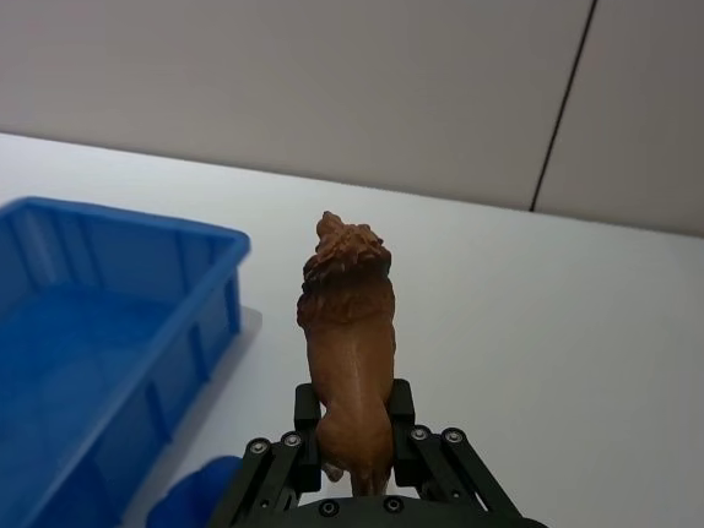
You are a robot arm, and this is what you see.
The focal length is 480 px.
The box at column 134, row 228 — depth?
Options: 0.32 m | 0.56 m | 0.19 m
0.32 m
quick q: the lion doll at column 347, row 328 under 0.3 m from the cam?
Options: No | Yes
Yes
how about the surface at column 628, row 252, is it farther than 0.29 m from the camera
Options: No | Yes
Yes
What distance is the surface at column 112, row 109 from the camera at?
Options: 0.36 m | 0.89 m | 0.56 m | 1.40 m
0.56 m
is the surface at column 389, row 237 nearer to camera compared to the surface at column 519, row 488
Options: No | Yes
No
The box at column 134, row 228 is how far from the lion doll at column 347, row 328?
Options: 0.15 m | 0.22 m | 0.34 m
0.22 m
